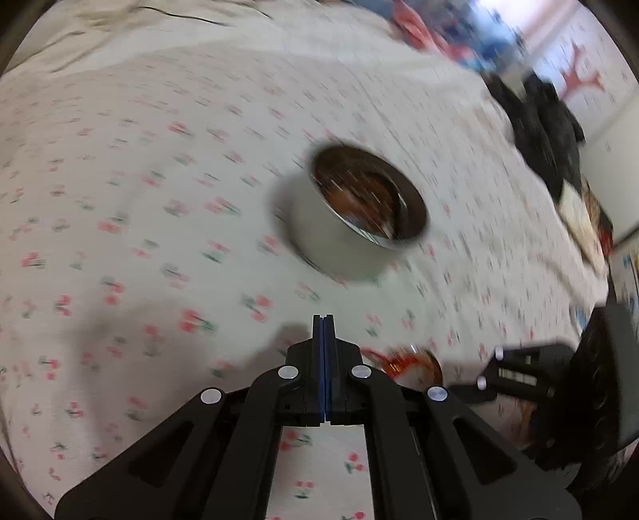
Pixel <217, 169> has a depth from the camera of 16.6 cm.
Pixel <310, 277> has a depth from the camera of 15.9 cm.
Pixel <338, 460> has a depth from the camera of 10.9 cm.
